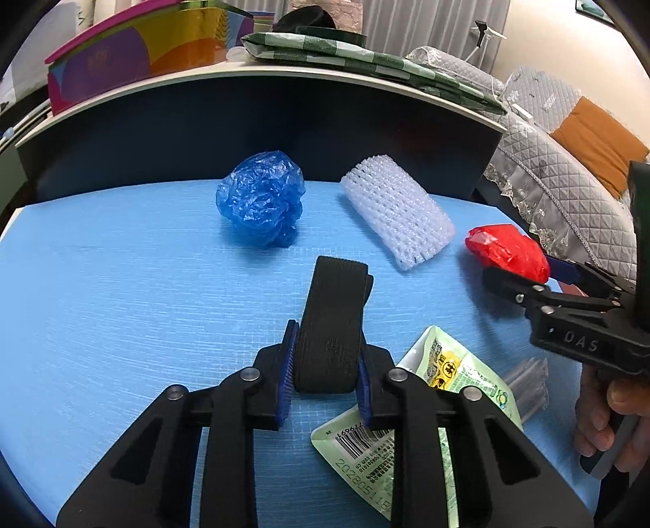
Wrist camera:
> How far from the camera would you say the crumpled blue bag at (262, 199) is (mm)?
135 millimetres
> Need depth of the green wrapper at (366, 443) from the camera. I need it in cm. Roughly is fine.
9 centimetres
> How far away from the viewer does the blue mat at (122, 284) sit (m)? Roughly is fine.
0.13 metres
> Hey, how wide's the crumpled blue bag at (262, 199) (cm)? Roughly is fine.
6 centimetres
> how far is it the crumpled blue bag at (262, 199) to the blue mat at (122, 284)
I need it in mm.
113 millimetres
